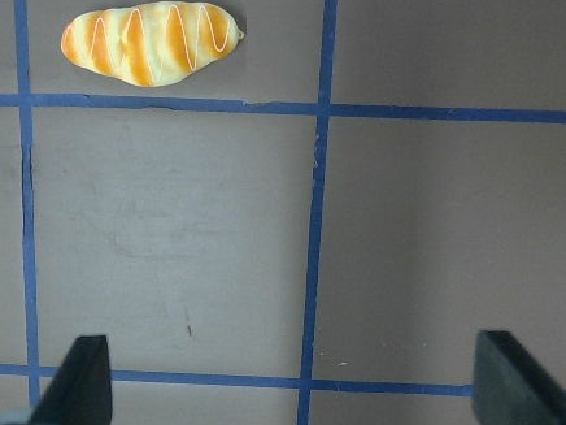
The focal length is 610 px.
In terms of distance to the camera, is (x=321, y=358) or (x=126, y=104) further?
(x=321, y=358)

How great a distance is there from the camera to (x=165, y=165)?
496mm

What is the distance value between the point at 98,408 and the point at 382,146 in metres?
0.397

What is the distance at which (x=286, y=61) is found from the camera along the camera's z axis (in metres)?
0.478

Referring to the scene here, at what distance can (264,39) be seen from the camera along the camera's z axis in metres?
0.474

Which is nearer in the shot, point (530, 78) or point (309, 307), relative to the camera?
point (530, 78)

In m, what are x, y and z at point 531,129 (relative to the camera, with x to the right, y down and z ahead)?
(0.198, -0.066, 0.494)

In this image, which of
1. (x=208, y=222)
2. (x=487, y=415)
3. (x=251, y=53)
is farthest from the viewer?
(x=208, y=222)

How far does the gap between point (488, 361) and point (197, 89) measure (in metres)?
0.384

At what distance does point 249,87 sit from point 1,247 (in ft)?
0.827

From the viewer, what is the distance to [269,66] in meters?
0.479

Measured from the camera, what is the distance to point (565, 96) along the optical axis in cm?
48.8

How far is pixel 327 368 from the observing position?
540 millimetres

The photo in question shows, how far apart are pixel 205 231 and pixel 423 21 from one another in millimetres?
242

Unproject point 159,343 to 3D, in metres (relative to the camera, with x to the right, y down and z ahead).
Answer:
(-0.109, 0.115, 0.532)

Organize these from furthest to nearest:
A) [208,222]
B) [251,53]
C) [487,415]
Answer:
[208,222] > [251,53] > [487,415]

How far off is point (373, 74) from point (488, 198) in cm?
13.9

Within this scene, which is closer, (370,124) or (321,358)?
(370,124)

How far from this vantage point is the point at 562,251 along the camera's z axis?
51.8 cm

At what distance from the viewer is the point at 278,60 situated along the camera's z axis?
477 mm

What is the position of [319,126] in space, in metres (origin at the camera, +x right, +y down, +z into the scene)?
(0.030, -0.069, 0.490)

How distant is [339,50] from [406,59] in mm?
53

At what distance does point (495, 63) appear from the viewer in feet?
1.579
